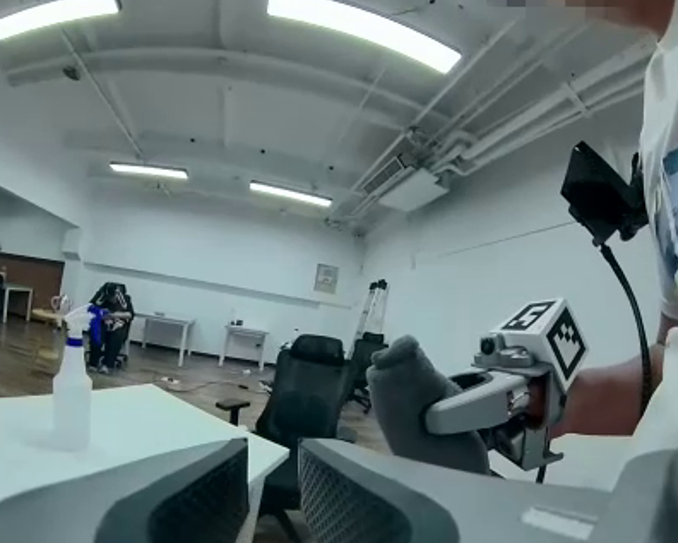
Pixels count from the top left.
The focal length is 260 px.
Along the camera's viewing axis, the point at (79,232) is 132.7 inches out.
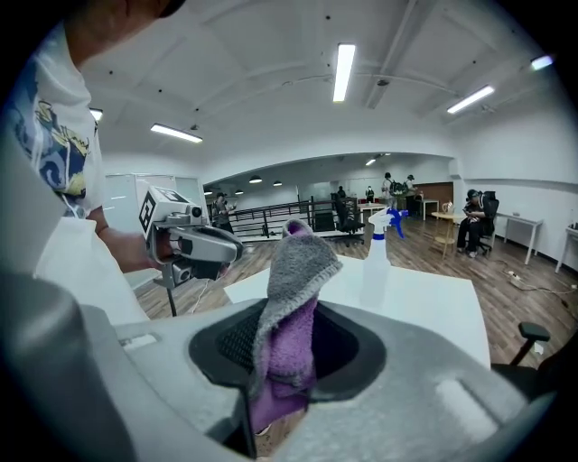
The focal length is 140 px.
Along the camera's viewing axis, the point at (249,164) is 135.8 inches out.
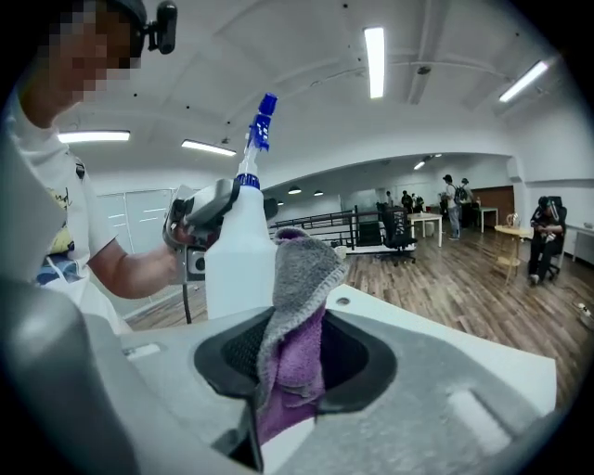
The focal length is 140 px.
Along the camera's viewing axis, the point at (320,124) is 109.1 inches out.
